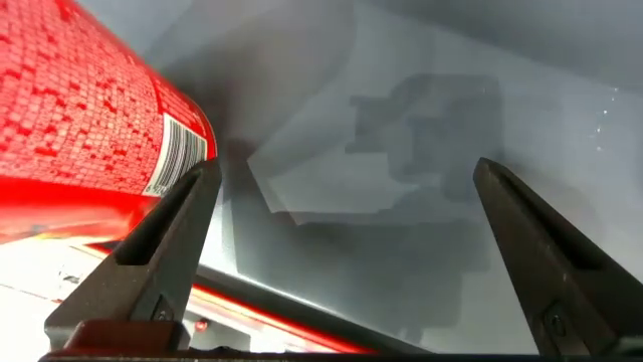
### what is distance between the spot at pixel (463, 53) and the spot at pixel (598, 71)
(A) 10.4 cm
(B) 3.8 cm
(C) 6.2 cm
C

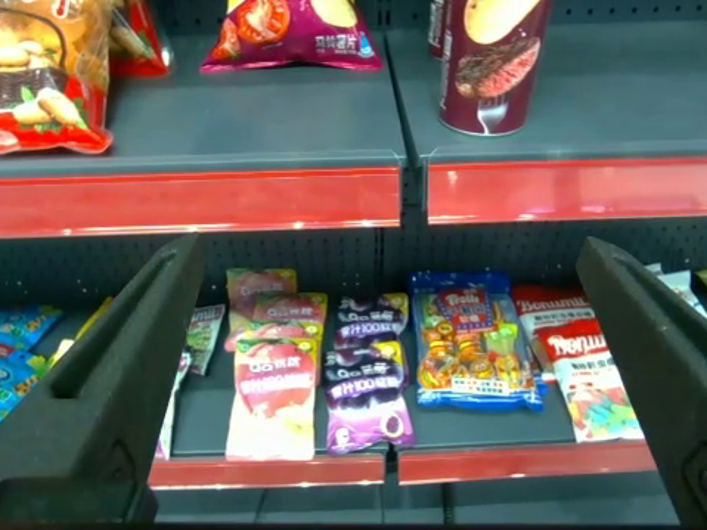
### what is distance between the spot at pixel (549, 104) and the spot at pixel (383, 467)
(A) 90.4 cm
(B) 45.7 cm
B

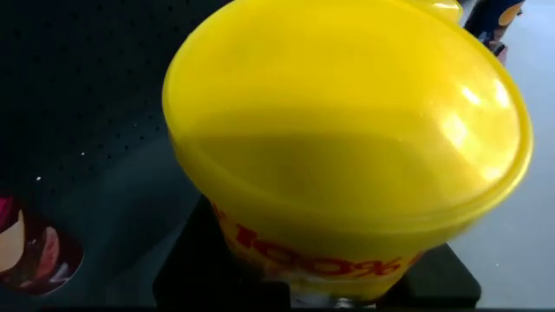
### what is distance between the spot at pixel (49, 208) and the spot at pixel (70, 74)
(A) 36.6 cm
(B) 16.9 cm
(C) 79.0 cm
B

